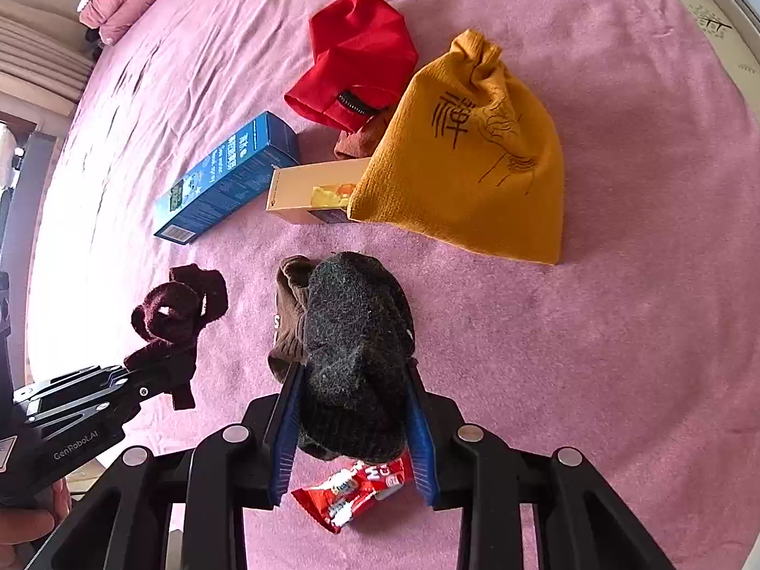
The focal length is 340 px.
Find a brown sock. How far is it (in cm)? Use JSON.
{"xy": [289, 323], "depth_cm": 24.9}
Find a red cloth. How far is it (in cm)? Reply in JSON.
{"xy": [358, 63], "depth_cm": 17.9}
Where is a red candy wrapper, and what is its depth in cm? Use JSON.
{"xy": [352, 489], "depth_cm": 20.3}
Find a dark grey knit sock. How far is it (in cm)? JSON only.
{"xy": [358, 345], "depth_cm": 10.3}
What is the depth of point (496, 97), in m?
0.149
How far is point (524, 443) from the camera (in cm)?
17.2
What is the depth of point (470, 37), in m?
0.147
